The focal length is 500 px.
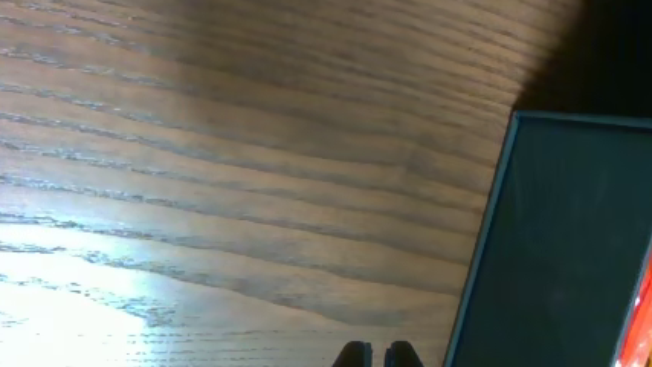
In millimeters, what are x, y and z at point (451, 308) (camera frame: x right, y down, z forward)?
(58, 58, 225)

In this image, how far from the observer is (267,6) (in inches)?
6.96

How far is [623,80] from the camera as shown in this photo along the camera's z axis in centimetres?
22.8

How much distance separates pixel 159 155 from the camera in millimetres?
177

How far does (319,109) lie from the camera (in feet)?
0.621

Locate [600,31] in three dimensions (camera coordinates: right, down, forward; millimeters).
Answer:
(127, -71, 218)

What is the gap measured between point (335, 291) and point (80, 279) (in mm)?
93

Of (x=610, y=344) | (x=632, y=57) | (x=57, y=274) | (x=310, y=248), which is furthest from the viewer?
(x=632, y=57)

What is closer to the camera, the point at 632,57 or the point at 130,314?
the point at 130,314

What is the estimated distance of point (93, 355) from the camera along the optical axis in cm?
18.4

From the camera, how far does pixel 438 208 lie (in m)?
0.212

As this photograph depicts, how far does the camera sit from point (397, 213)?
20.7cm

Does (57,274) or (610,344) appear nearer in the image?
(610,344)

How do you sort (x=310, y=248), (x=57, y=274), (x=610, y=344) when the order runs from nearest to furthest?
(x=610, y=344), (x=57, y=274), (x=310, y=248)

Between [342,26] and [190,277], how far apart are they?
0.109 metres

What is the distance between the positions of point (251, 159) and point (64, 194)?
0.061 m

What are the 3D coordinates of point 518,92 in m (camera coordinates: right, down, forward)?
(0.085, -0.040, 0.212)

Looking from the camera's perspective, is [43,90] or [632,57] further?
[632,57]

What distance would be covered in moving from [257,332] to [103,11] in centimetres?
12.7

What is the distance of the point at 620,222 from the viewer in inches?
6.02

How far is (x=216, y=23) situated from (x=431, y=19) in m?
0.082

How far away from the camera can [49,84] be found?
0.164 m

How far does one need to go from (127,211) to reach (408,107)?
0.365 feet
